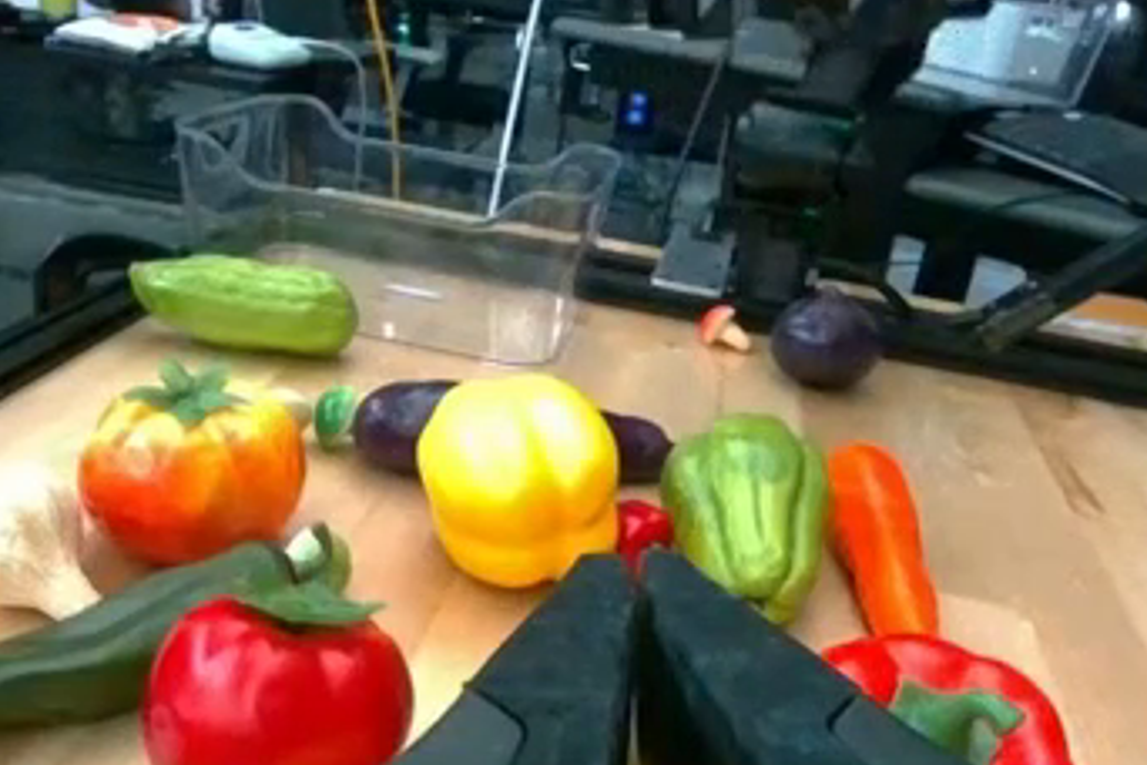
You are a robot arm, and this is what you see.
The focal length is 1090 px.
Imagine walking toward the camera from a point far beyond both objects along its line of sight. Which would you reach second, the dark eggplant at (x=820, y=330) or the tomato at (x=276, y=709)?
The tomato
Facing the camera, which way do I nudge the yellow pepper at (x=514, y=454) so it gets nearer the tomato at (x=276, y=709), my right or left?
Right
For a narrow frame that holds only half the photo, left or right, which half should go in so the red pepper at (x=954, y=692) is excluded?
Left
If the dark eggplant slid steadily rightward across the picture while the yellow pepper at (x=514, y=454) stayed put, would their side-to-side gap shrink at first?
No
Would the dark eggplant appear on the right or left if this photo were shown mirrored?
Left
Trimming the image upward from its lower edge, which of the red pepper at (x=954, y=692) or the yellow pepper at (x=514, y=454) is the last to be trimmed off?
The yellow pepper
